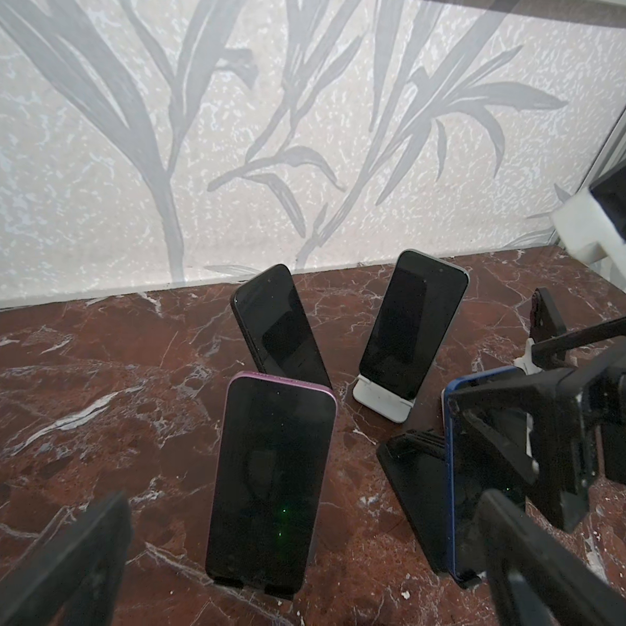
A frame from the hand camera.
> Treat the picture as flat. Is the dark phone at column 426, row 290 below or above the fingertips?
Above
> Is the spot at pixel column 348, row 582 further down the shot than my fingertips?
Yes
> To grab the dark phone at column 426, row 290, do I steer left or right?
Right
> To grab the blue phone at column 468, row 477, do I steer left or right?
Right
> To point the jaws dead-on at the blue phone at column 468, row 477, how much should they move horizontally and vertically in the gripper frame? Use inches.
Right: 4.7 inches and down: 5.1 inches
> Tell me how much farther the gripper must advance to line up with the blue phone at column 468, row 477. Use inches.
4.6 inches
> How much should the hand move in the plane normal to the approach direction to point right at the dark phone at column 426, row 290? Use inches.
Right: 4.8 inches and down: 2.1 inches
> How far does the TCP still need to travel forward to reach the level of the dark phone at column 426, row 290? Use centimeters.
26.0 centimeters
